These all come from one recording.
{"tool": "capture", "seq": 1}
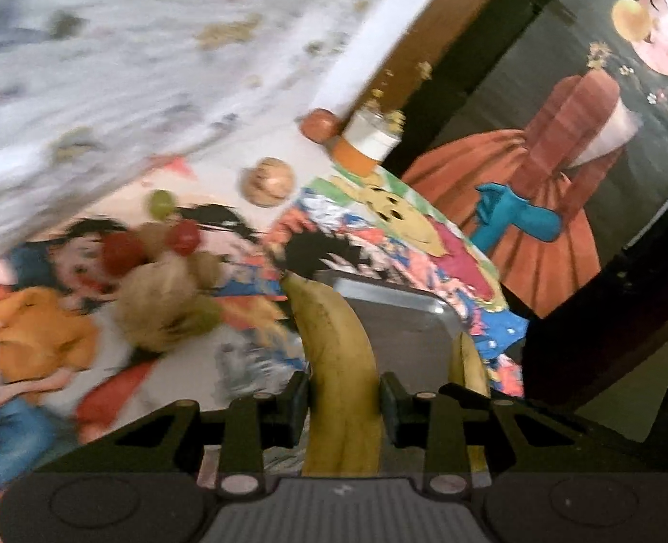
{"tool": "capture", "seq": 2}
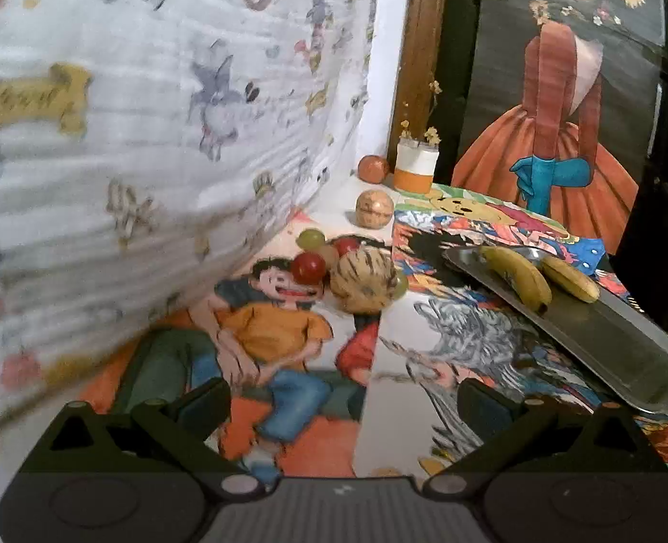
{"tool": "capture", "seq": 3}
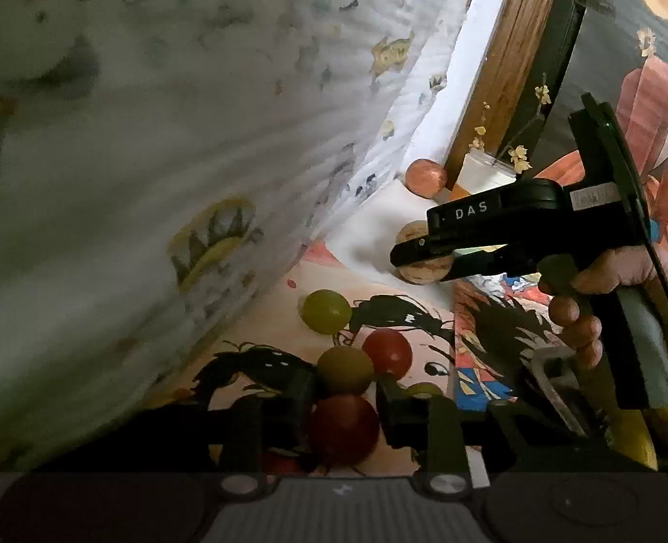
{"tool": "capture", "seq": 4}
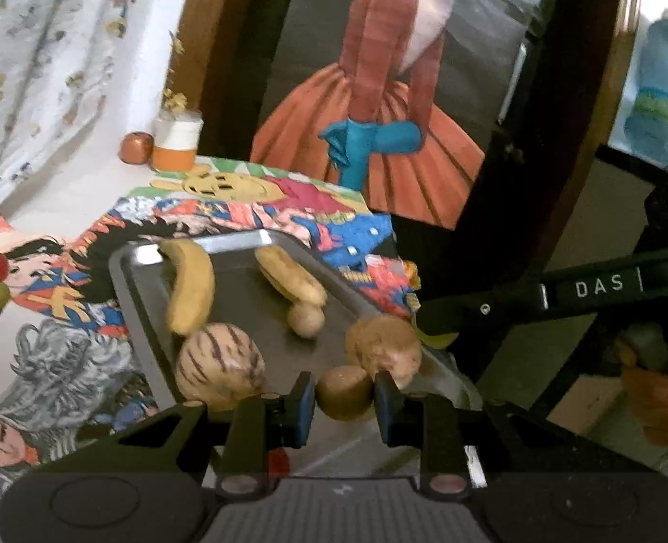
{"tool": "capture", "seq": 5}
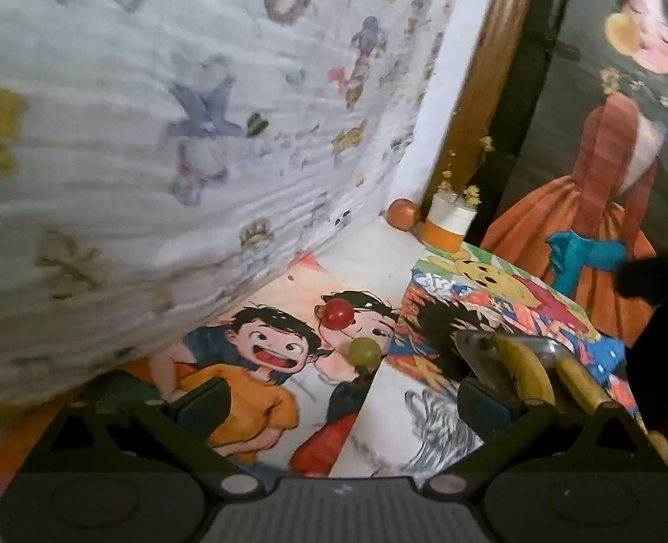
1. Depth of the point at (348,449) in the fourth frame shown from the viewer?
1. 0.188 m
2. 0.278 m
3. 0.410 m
1
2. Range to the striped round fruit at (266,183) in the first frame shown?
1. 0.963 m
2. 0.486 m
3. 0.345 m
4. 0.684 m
3
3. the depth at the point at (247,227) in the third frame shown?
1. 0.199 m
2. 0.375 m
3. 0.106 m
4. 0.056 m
3
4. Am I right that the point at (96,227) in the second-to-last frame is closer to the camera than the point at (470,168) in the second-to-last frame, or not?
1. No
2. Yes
2
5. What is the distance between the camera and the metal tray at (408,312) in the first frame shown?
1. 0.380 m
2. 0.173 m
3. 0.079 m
1
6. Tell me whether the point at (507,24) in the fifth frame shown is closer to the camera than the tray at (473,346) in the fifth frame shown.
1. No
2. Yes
1
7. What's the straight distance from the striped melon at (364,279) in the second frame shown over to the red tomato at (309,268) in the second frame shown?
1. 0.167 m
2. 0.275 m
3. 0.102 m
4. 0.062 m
4
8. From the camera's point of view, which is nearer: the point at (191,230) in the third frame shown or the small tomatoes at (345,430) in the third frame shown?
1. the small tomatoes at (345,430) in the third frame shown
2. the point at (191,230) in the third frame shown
2
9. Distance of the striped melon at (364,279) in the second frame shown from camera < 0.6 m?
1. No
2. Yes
2
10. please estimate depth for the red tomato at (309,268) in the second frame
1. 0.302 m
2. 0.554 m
1
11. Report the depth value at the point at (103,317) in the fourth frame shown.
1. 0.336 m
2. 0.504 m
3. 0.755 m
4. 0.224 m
4
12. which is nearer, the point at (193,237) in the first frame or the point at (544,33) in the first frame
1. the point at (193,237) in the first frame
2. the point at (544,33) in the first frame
1
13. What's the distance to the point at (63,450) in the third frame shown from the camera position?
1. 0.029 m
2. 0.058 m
2
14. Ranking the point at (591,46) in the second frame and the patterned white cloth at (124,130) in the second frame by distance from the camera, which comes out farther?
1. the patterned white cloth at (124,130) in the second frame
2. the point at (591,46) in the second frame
2
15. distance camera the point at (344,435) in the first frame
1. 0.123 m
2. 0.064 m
1
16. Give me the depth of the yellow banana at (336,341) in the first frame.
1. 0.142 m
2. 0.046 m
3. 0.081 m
1
